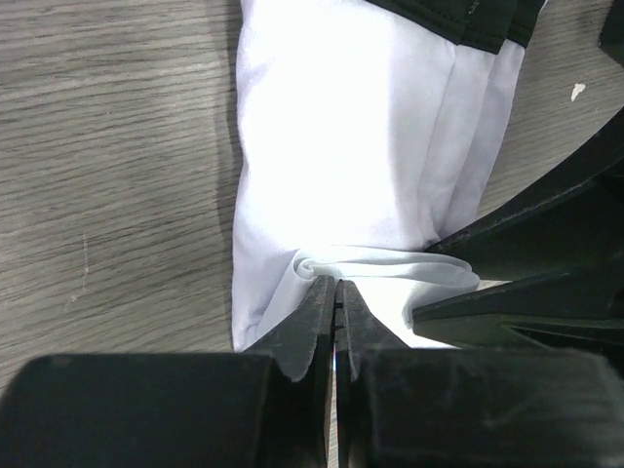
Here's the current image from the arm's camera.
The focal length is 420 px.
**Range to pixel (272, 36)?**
About 12.2 centimetres from the camera.

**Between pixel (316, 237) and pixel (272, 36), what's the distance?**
6.3 centimetres or so.

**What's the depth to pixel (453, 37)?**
Roughly 13.3 centimetres.

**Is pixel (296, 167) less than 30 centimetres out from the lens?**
Yes.

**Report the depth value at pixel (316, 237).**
Estimated at 14.3 centimetres.

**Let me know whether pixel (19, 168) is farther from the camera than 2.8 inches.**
Yes.

